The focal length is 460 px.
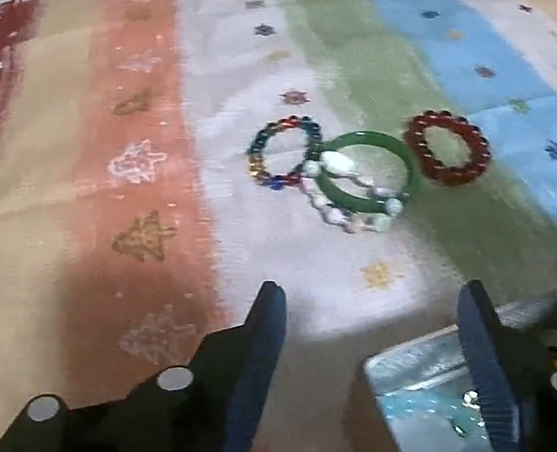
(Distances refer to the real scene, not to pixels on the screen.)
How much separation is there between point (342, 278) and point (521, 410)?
19.9 centimetres

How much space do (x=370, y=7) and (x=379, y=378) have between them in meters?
0.424

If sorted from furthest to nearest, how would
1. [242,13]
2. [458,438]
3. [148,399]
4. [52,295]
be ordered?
1. [242,13]
2. [52,295]
3. [458,438]
4. [148,399]

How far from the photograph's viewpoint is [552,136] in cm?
33.7

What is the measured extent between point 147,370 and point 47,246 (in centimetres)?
11.6

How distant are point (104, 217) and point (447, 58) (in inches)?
13.44

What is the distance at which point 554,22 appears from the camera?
460 mm

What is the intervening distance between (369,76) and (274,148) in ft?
0.404

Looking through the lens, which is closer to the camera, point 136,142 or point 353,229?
point 353,229

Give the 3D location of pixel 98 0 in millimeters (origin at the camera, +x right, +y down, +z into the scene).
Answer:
(-235, -266, 490)

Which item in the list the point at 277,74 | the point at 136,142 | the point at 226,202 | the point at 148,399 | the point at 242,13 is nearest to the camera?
the point at 148,399

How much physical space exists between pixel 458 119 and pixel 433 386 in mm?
228

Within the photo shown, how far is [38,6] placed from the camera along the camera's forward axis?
19.55 inches

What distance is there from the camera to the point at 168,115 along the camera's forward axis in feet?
1.168

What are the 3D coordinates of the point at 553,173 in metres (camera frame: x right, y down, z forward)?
(0.213, -0.038, 0.311)

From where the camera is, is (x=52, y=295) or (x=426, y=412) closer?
(x=426, y=412)

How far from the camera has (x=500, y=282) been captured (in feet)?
0.846

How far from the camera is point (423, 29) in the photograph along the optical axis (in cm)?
43.8

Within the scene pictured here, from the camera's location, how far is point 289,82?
1.253 ft

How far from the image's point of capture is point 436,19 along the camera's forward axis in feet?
1.482

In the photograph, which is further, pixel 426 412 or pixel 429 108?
pixel 429 108

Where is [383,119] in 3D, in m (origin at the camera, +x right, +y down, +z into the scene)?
(0.083, -0.085, 0.353)

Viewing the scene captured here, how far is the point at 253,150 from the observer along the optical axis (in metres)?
0.333
